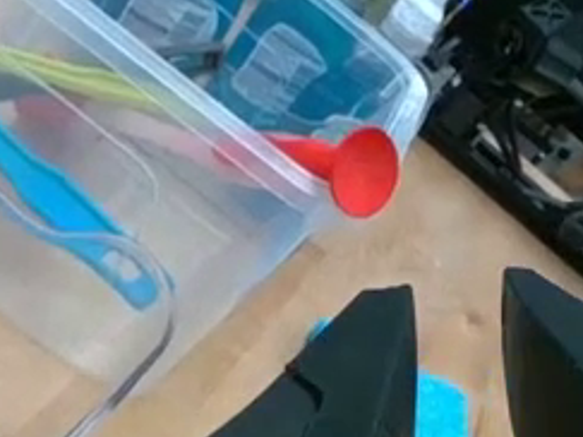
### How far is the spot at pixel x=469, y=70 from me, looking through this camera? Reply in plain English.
It's roughly 751 mm from the lens.

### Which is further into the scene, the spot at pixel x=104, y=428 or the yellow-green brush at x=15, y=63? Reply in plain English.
the spot at pixel x=104, y=428

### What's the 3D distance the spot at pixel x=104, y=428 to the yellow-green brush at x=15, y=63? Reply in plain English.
153 mm or so.

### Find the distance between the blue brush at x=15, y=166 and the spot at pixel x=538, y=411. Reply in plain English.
They're about 252 mm apart.

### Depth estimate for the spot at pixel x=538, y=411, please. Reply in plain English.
About 87 mm from the camera.

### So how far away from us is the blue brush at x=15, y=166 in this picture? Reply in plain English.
Looks like 299 mm.

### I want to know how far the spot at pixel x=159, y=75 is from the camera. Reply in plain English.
Around 248 mm.

